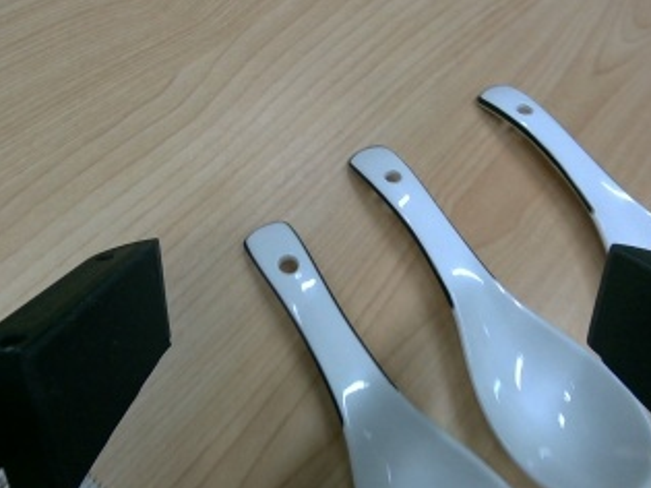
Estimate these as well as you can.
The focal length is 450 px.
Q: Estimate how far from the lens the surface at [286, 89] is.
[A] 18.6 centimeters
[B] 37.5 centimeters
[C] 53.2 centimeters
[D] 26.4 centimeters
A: [A] 18.6 centimeters
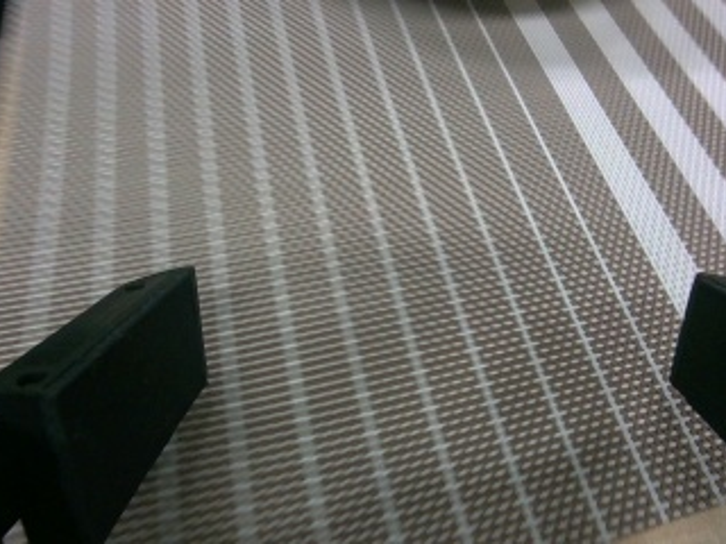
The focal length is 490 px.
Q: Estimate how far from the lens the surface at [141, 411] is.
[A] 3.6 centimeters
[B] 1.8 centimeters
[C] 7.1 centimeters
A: [C] 7.1 centimeters
